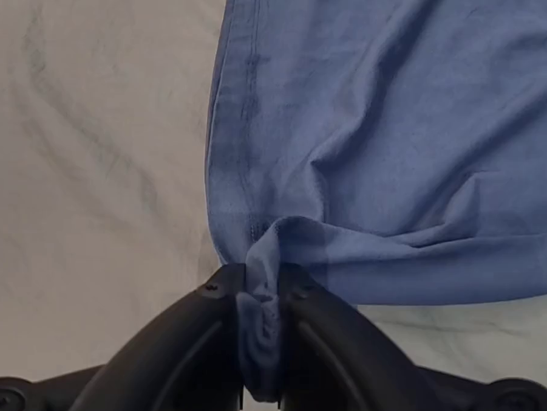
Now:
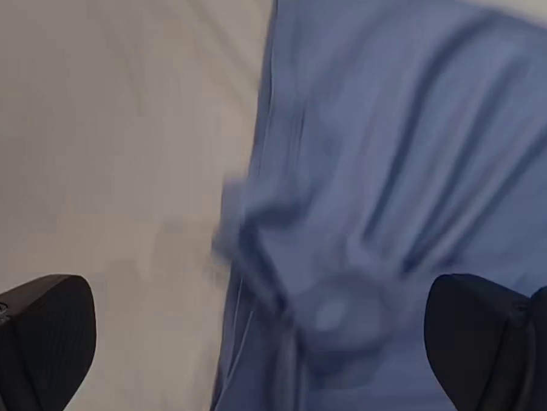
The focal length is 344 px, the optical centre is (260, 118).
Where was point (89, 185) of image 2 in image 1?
[84, 153]
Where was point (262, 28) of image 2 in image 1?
out of view
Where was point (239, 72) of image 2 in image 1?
[209, 28]
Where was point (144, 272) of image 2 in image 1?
[137, 219]
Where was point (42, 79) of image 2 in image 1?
[37, 76]
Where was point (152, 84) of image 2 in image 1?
[132, 55]
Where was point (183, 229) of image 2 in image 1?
[169, 173]
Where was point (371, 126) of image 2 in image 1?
[341, 48]
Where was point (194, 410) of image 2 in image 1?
hidden
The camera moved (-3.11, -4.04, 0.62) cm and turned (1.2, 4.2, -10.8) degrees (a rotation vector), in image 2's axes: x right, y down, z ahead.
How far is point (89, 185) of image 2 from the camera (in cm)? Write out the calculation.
Match in image 1: (84, 153)
Lens distortion: too large to triangulate
Depth ≈ 20.6 cm
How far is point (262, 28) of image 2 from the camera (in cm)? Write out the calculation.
Match in image 1: out of view, so can't triangulate
Depth ≈ 29.0 cm
